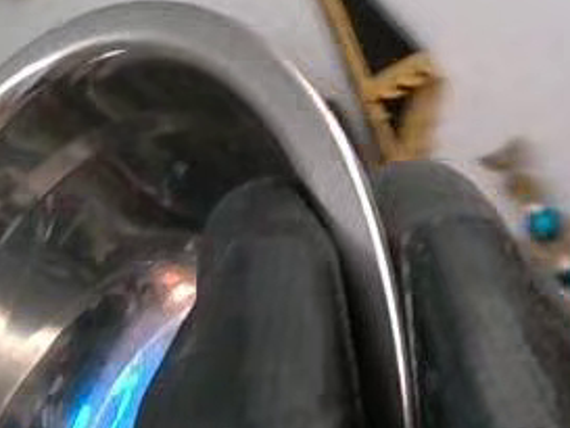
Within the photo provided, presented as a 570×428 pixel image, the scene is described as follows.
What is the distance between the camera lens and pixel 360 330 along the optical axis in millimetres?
71

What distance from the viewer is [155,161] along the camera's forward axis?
0.15 m

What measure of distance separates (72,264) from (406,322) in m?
0.11

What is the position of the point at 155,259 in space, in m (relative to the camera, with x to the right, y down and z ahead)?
(-0.025, 0.009, 0.165)

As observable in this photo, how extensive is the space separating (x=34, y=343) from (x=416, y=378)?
12.1 centimetres

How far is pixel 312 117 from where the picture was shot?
86 mm

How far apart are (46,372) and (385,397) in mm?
118

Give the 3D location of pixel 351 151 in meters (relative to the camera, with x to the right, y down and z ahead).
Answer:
(0.006, -0.006, 0.082)

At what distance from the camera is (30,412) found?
17.0cm

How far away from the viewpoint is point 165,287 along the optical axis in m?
0.17

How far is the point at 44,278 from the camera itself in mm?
168

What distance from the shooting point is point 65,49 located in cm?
13.8

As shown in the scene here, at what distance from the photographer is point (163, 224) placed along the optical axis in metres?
0.16

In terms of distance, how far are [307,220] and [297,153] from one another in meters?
0.01

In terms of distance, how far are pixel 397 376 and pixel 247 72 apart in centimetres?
4.4

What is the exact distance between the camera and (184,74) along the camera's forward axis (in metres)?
0.12

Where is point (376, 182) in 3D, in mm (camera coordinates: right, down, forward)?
(9, -3, 85)
